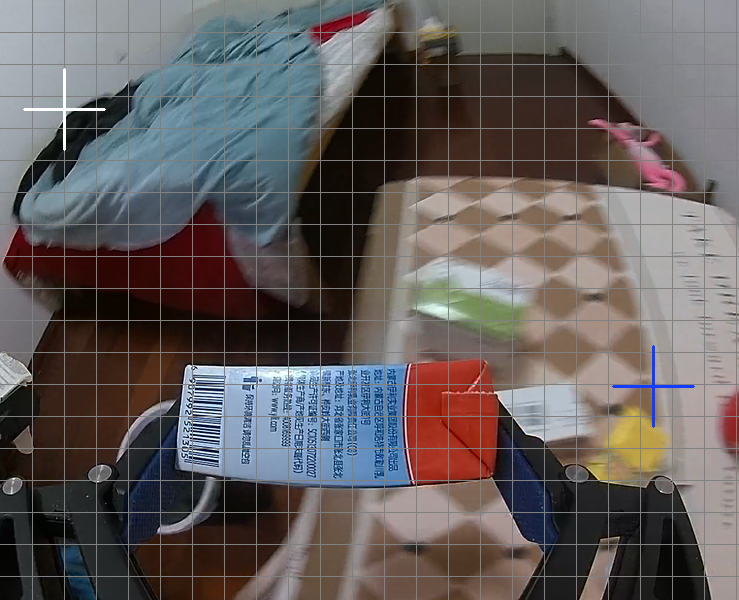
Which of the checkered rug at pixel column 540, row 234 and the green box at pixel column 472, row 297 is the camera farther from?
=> The checkered rug
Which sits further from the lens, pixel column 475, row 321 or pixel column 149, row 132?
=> Pixel column 149, row 132
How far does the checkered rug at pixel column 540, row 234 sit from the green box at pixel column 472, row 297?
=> 18.3 cm
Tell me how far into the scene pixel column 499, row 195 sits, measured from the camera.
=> 43.0 cm
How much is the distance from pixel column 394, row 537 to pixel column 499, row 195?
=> 40.8 cm
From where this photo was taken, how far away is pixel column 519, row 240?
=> 38.0 cm
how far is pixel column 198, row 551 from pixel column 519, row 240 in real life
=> 90.1 cm
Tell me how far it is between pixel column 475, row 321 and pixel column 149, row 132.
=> 84.4 cm
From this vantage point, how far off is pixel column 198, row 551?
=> 60.1 cm
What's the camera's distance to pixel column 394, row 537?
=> 23.6 cm
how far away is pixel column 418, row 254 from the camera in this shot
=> 40.1 cm
